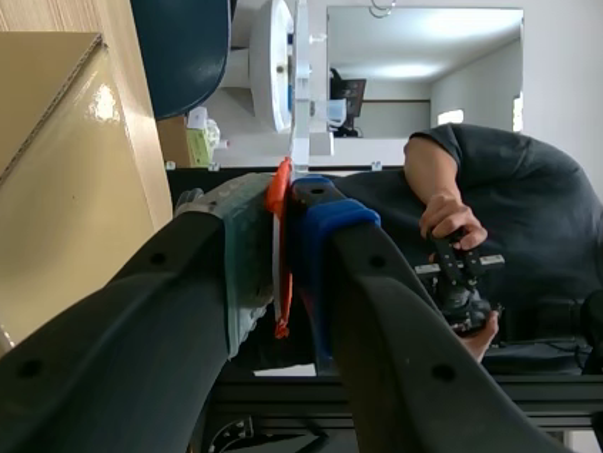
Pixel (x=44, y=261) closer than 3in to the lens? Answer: nope
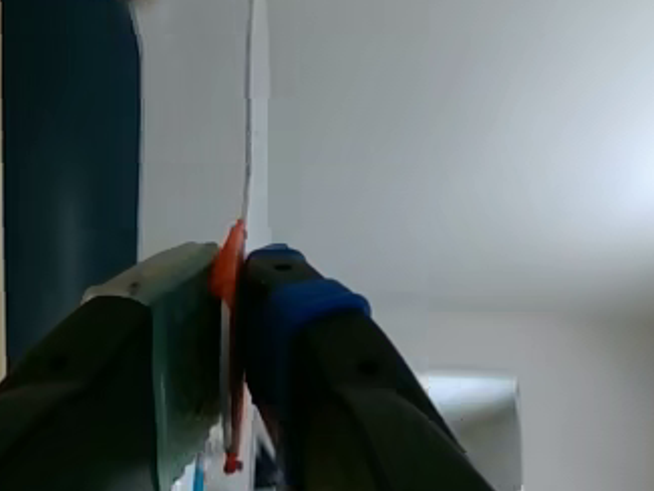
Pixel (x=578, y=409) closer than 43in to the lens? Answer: nope
